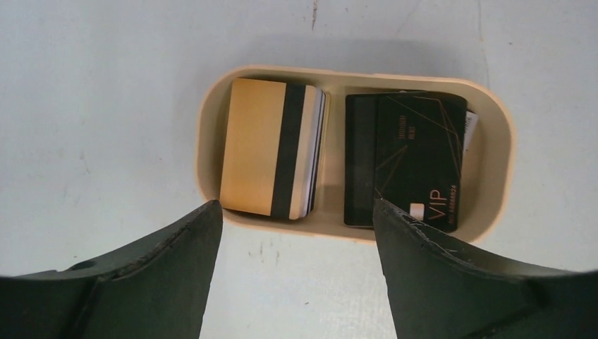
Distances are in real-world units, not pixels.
Going straight from the point at column 463, row 61 to the point at column 462, row 160 covers 7.0 cm.
The point at column 99, row 245 lies at roughly 26.1 cm from the camera.
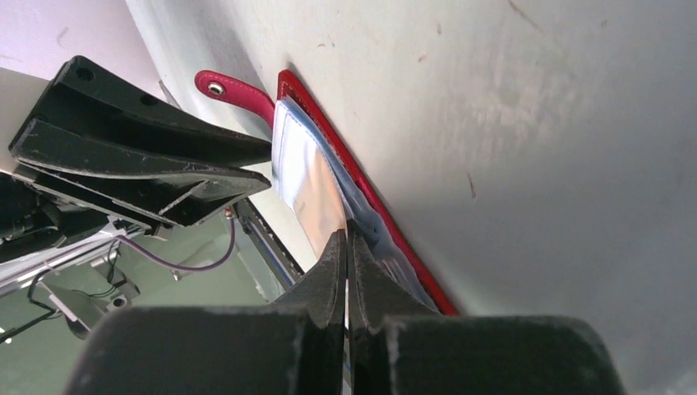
Going straight from the point at column 100, row 53 to the point at column 315, row 222 covers 70.7 cm.
The point at column 587, row 236 lies at roughly 6.7 cm from the camera.
